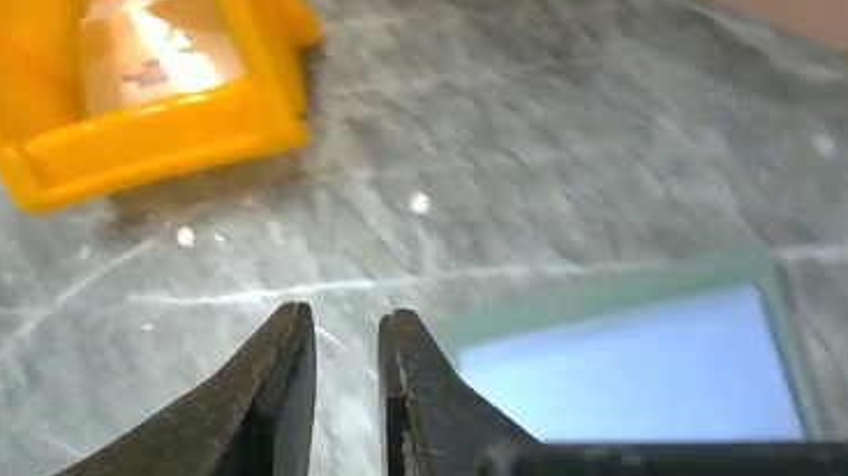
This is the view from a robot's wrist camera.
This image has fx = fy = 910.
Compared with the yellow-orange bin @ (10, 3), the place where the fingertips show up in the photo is lower.
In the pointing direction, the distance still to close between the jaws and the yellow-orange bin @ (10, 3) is 192 millimeters.
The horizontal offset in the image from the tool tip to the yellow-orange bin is 135 millimeters left.
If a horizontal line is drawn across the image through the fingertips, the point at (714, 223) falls above it.
